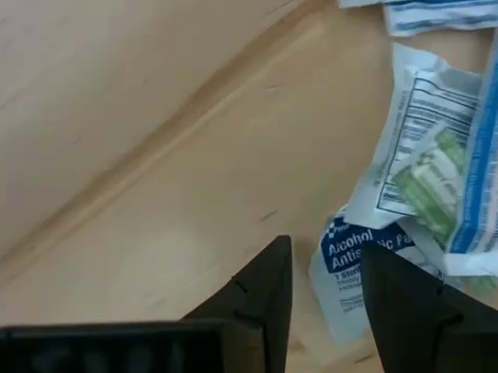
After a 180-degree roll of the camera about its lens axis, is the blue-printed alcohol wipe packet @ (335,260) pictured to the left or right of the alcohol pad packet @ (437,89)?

right

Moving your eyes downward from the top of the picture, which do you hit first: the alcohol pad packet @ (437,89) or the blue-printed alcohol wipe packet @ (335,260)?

the alcohol pad packet

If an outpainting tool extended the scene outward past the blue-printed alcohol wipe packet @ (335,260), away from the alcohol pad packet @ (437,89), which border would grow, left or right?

left

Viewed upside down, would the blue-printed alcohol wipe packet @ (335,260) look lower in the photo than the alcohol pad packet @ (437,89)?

no

